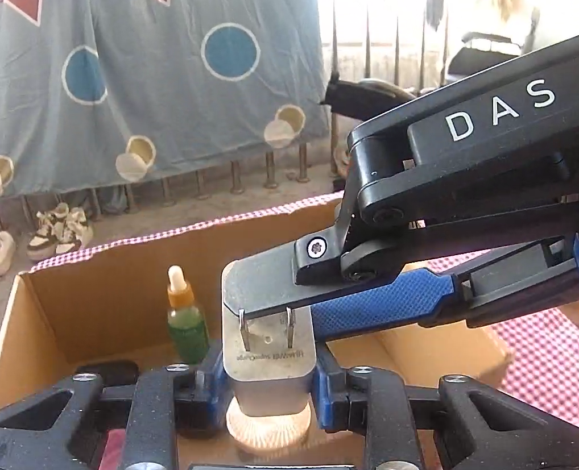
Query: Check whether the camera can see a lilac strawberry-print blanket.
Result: no
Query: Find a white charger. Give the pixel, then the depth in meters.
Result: (x=269, y=358), 0.11 m
